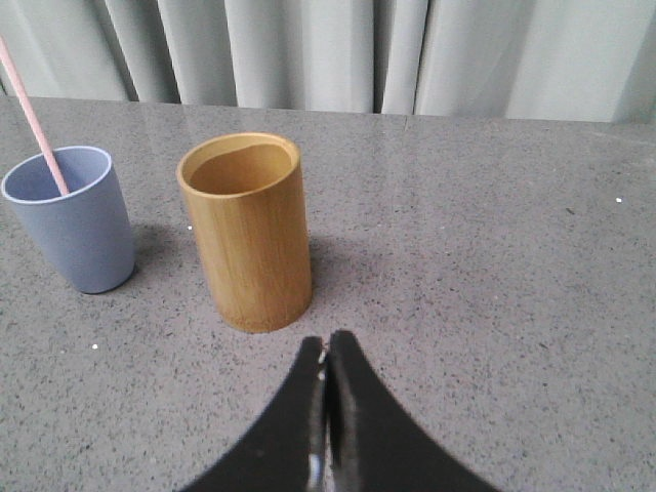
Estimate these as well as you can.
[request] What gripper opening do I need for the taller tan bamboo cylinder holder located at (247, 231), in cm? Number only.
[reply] 7.6
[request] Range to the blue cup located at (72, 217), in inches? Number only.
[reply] 14.1
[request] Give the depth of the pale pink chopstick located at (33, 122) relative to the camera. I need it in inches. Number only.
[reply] 15.2
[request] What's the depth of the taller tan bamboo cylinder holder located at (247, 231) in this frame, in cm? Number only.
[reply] 31.6
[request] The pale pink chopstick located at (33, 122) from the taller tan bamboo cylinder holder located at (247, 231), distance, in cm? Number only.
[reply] 20.4
